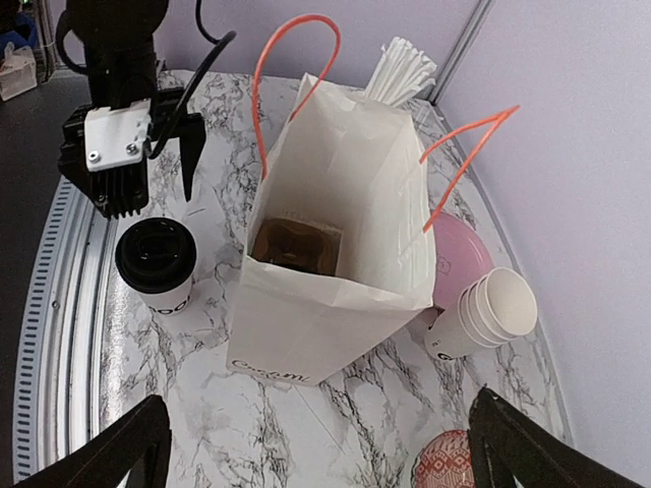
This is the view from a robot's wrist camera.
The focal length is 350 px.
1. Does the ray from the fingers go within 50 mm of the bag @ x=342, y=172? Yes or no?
yes
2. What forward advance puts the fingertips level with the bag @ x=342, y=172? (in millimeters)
324 mm
